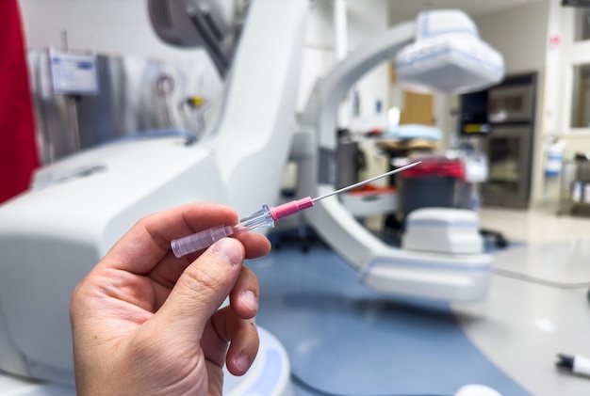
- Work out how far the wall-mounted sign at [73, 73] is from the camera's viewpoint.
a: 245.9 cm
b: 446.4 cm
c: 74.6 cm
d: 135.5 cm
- a
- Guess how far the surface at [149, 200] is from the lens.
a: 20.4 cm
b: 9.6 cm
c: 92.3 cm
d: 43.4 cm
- c
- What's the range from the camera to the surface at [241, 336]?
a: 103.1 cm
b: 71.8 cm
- b
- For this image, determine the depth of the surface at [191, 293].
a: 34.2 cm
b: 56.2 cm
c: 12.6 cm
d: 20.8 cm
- b
